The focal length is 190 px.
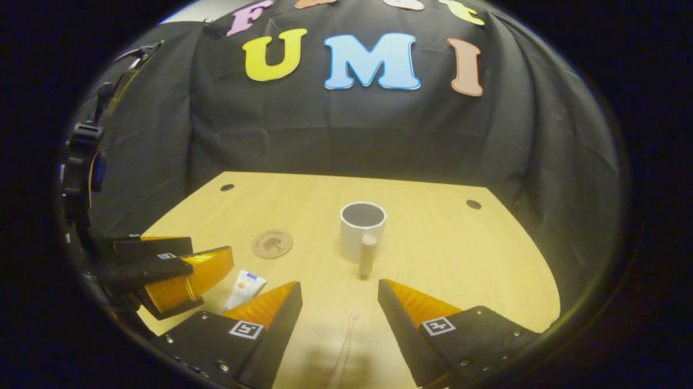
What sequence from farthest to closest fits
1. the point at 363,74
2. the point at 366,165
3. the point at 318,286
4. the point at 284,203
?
1. the point at 366,165
2. the point at 363,74
3. the point at 284,203
4. the point at 318,286

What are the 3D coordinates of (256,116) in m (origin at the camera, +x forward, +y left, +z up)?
(0.817, 0.461, 0.461)

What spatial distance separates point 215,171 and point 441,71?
1.289m

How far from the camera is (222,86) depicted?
67.4cm

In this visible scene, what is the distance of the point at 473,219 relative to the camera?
1.389ft

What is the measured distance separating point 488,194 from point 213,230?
0.876 meters

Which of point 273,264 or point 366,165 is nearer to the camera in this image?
point 273,264

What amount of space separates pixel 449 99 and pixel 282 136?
2.649 ft

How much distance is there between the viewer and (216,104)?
0.736 metres

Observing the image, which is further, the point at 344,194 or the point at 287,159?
the point at 287,159

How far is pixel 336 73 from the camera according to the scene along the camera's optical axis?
2.178ft

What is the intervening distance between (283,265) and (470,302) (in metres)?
0.344

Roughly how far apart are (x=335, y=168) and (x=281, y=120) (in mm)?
387

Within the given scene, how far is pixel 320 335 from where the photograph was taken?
18.6 cm

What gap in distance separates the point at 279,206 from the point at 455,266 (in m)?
0.460

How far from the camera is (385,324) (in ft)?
0.665

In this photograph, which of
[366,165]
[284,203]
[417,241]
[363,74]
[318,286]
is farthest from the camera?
[366,165]

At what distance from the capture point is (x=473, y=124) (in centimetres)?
64.0

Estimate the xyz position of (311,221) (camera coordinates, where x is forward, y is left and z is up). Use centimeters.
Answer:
(43.6, 8.2, -7.4)

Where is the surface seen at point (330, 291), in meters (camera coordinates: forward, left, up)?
(0.261, 0.024, -0.175)

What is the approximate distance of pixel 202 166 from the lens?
84.1 centimetres

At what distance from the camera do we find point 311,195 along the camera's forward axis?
0.551m

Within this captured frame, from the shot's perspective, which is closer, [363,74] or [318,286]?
[318,286]
